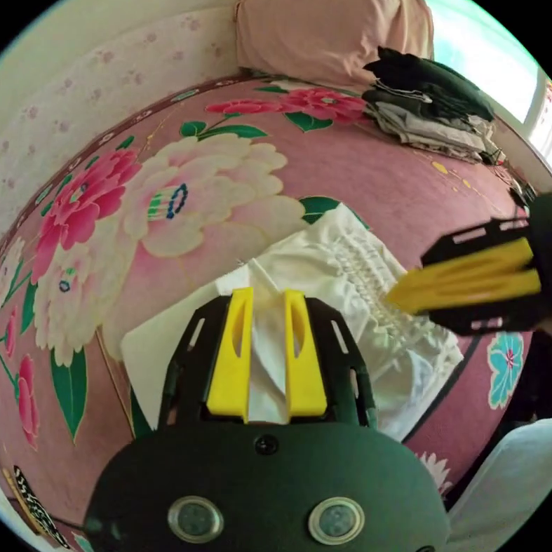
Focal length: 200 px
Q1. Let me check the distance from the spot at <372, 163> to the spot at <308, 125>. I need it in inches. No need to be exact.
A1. 9 in.

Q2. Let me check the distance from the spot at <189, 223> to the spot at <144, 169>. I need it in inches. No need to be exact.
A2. 13 in.

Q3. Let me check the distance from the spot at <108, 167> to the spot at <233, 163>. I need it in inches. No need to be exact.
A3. 21 in.

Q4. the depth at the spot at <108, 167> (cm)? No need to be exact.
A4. 50 cm.

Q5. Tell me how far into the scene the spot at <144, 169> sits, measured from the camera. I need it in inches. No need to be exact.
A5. 17 in.

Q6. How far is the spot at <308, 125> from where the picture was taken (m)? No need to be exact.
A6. 0.48 m.

